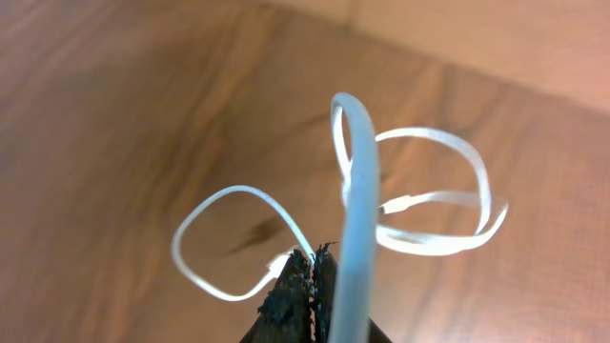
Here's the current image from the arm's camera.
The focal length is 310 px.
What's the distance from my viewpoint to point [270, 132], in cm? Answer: 31.7 cm
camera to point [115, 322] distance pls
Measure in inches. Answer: 10.6 in
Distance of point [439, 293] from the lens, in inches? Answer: 10.5 in
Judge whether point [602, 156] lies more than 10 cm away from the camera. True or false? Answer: true
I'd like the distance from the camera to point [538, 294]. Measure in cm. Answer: 26.4 cm
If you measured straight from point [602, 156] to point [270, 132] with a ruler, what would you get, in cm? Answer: 32.6 cm
